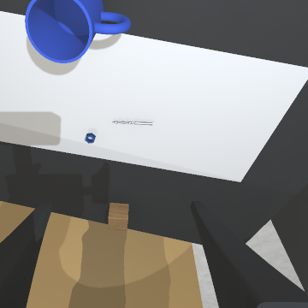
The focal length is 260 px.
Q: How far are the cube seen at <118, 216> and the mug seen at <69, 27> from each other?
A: ~0.359 m
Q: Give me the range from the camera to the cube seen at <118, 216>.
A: ~0.529 m
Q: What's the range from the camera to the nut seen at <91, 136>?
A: ~0.437 m
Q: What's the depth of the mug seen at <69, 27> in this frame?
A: ~0.333 m
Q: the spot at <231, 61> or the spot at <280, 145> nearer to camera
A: the spot at <231, 61>
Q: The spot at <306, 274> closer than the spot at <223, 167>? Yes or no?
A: no
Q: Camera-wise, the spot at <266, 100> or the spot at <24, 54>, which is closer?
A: the spot at <24, 54>
